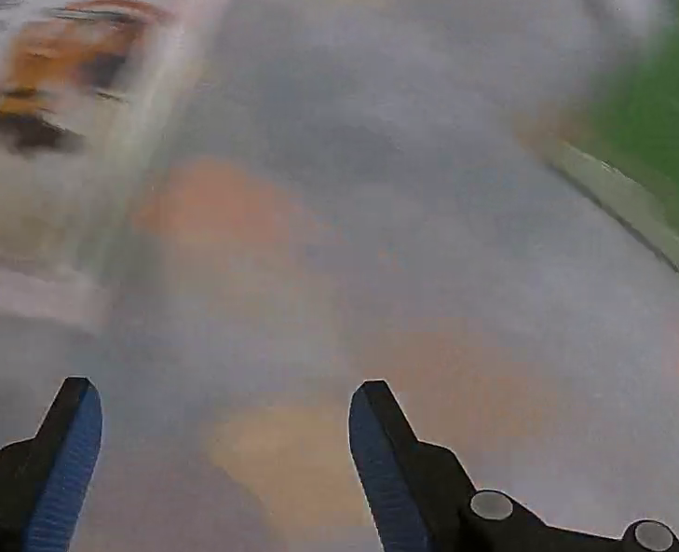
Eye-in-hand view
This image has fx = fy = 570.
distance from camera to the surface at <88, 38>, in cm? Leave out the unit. 22.7
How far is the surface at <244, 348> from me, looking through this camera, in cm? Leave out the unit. 17.2
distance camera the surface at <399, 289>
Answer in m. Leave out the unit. 0.176
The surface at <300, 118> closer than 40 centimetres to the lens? Yes.
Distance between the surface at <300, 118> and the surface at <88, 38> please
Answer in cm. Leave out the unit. 11.0
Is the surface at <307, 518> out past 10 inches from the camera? No.
